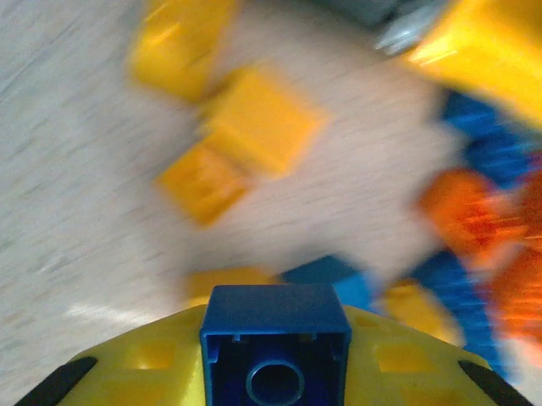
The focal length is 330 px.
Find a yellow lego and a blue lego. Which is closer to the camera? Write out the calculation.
Yellow lego: pixel (204, 183), depth ≈ 14.7 cm
Blue lego: pixel (275, 342), depth ≈ 7.8 cm
Depths: 7.8 < 14.7
Closer: blue lego
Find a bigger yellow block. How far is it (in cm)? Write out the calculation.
Pixel: (260, 123)
Opposite edges: (219, 93), (305, 151)
Size in the image = √((305 − 219)² + (151 − 93)²) = 104 px
True size ≈ 4.2 cm
Depth = focal length × true size / size in the image = 330 × 4.2 / 104 = 13.3 cm
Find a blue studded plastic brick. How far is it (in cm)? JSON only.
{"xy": [441, 274], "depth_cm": 18.5}
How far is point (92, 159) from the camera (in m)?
0.143
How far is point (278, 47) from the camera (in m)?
0.160
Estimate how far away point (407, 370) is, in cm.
6.3
